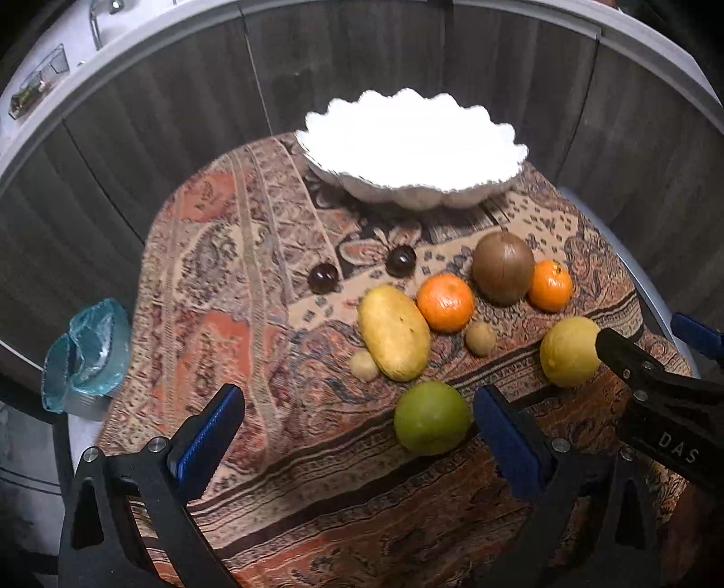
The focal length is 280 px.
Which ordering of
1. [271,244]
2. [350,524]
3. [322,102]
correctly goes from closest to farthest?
[350,524]
[271,244]
[322,102]

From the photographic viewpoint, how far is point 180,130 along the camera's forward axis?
0.384 metres

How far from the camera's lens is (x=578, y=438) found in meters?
0.156

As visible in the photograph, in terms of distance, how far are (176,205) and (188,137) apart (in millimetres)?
206

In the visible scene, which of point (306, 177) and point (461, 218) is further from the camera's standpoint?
point (306, 177)

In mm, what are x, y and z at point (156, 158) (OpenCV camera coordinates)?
(-419, -308, 399)

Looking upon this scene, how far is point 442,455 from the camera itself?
167mm

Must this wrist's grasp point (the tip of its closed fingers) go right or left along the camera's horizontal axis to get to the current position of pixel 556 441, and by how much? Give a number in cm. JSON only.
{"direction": "right", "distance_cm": 6.2}

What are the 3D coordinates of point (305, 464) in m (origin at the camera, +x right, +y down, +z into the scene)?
(-0.038, 0.111, 0.171)

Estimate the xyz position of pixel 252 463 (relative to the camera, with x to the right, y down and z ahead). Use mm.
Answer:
(-79, 116, 172)

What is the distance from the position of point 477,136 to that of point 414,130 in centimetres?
9.9

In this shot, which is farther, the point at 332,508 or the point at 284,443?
the point at 284,443

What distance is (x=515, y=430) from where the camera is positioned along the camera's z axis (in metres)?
0.075

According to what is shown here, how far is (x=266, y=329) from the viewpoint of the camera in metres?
0.229

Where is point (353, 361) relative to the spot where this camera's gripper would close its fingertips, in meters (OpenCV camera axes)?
(-0.004, 0.003, 0.064)

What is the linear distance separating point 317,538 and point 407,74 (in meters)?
0.801

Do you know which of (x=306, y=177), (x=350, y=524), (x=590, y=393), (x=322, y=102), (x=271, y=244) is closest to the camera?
(x=350, y=524)

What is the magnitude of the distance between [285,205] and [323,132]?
12.2cm

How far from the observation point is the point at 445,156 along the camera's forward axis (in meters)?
0.339

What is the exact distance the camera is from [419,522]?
0.471 ft

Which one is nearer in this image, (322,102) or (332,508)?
(332,508)

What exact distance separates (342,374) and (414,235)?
6.13 inches

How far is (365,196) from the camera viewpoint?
9.99 inches

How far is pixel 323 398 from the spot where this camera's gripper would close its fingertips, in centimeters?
7.6

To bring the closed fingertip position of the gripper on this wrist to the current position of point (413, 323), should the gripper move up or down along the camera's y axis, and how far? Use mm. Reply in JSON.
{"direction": "up", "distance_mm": 24}

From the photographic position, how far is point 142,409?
191 mm
